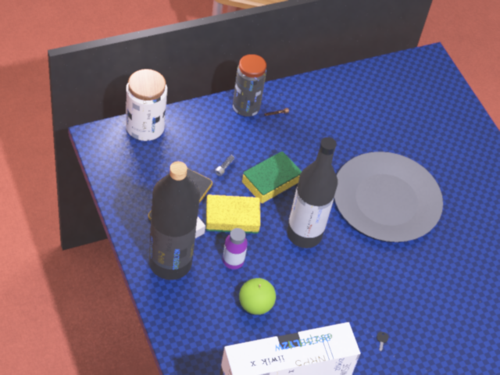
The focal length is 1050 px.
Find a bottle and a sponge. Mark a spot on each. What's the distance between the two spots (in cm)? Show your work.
Bottle: at (313, 198), depth ≈ 204.6 cm
Sponge: at (233, 213), depth ≈ 217.8 cm
Gap in the image plane ≈ 16.2 cm
Depth gap = 217.8 − 204.6 = 13.2 cm
Straight-line distance = √(gap in the image plane² + depth gap²) = √(16.2² + 13.2²) = 20.9 cm
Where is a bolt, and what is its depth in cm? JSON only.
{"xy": [223, 166], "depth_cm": 226.9}
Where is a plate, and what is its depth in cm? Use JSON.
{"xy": [388, 196], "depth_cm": 228.2}
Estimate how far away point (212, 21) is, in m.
2.354
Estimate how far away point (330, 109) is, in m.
2.419
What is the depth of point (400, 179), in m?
2.314
